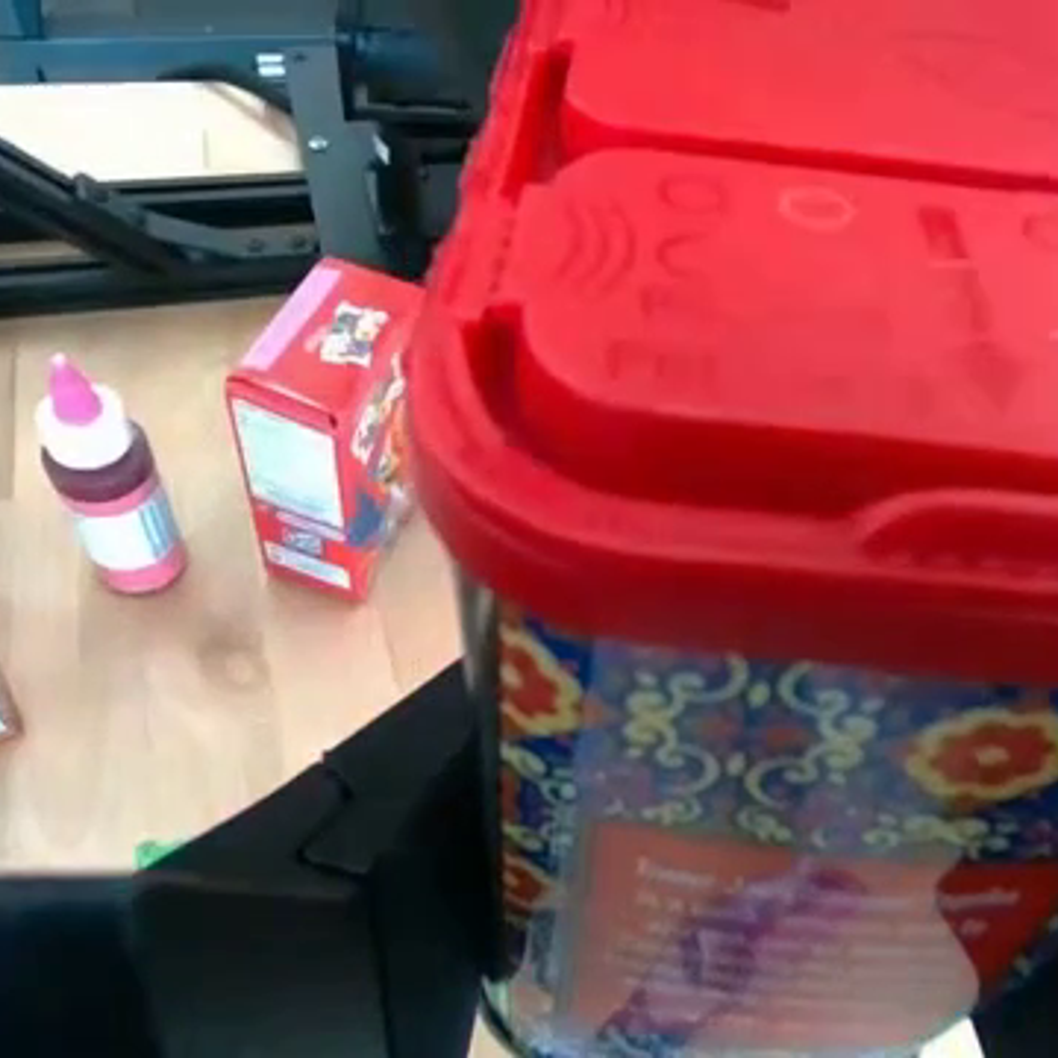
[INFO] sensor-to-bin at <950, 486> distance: 0.038 meters
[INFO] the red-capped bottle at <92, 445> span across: 0.034 meters
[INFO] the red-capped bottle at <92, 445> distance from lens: 0.324 meters
